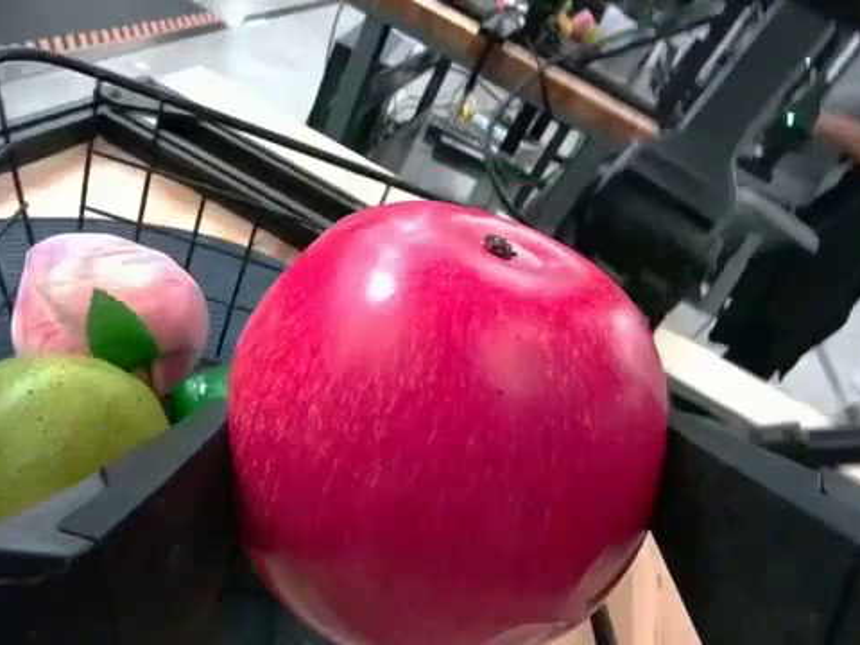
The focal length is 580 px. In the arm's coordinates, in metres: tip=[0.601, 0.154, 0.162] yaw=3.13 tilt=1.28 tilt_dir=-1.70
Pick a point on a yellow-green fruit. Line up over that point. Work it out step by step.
Yellow-green fruit: pixel (38, 439)
Going straight down, the gripper lands at: (451, 428)
Gap right in the picture ≈ -0.094 m
Gap up in the picture ≈ 0.045 m
Picture right, in the arm's axes = (cos(yaw), sin(yaw)) = (cos(3.13), sin(3.13)) = (-1.000, 0.012)
Picture up, in the arm's axes = (-sin(yaw), cos(yaw)) = (-0.012, -1.000)
Move = gap right · picture right + gap up · picture up = -0.094 · (-1.000, 0.012) + 0.045 · (-0.012, -1.000) = (0.093, -0.046) m
Target = tip + move = (0.601, 0.154) + (0.093, -0.046) = (0.694, 0.108) m
Distance to move = √(0.093² + (-0.046)²) = 0.104 m
Lined up already (within 0.02 m)? 0.104 ≥ 0.02, so no
